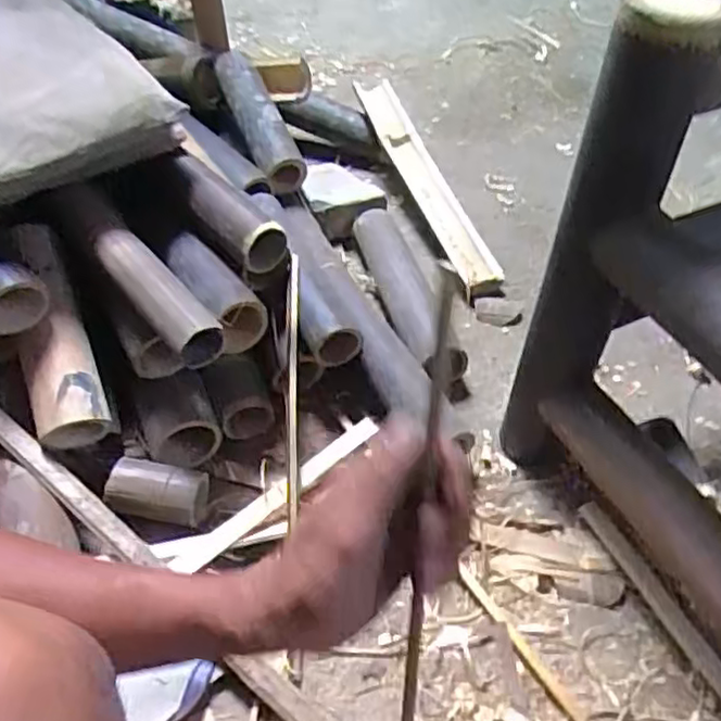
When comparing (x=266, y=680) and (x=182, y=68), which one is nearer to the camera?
(x=266, y=680)

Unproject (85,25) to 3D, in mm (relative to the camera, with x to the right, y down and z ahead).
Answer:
(-302, -368, 803)

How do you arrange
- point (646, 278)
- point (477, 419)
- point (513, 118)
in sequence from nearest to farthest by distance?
point (646, 278), point (477, 419), point (513, 118)

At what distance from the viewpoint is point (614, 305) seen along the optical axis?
0.665 m

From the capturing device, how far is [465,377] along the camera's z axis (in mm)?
928

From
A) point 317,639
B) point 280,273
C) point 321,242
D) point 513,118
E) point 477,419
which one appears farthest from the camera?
point 513,118

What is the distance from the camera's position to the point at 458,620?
70.9 cm

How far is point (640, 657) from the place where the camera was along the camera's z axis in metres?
0.688

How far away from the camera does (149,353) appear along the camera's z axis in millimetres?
752

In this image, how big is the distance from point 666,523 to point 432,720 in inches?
10.68

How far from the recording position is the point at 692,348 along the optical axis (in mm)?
526

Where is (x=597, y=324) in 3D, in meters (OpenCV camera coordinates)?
(0.225, -0.035, 0.694)

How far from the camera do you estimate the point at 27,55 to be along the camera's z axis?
0.737 meters

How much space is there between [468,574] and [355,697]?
162 millimetres

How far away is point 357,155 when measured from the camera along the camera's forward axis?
3.944 feet

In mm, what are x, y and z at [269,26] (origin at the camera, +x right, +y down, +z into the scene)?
(-180, -661, 1447)

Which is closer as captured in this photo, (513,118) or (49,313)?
(49,313)

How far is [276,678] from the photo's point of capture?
634mm

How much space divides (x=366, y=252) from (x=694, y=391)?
487mm

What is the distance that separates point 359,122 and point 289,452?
0.639 metres

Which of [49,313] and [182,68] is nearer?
[49,313]

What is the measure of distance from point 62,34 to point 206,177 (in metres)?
0.210

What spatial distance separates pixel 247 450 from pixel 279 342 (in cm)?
12.5
